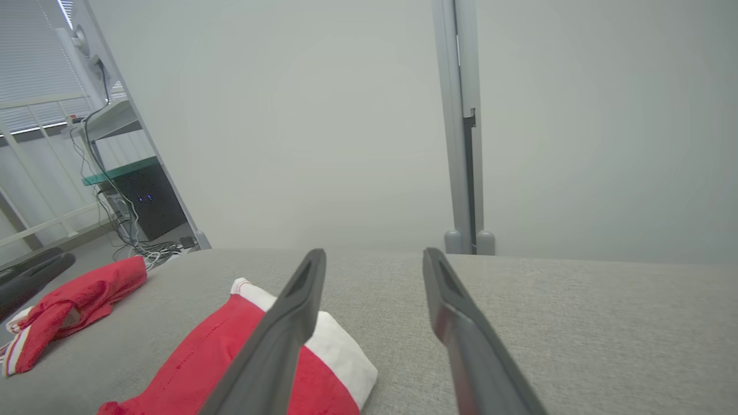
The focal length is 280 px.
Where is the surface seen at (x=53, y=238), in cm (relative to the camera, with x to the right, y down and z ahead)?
(-252.1, 7.1, 217.9)

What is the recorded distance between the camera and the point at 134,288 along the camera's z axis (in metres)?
0.464

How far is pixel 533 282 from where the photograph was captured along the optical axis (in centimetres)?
28.6

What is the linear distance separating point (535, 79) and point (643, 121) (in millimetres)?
183

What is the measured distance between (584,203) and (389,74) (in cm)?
45.8

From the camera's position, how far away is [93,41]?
118.0cm

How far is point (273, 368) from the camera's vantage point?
0.068m

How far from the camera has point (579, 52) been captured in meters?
0.437

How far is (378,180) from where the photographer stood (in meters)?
0.699

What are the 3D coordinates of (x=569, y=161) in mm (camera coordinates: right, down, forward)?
(371, -127, 515)

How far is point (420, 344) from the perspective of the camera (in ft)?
0.765

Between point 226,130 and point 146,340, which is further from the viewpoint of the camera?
point 226,130

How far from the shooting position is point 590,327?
0.218 metres

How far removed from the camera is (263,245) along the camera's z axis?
100.3cm

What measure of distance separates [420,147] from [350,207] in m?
0.251

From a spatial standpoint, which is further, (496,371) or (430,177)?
(430,177)

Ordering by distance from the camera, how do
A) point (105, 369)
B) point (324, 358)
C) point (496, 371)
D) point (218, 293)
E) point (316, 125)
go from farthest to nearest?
point (316, 125), point (218, 293), point (105, 369), point (324, 358), point (496, 371)

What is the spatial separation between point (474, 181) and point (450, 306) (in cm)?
58.4

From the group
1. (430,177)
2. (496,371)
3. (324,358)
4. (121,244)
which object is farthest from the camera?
(121,244)

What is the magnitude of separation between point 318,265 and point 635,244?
0.683 metres

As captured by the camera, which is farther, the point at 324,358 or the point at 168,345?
the point at 168,345

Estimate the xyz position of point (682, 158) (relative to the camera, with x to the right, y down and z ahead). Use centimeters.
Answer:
(51.7, -11.8, 44.1)

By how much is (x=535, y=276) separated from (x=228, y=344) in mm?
290
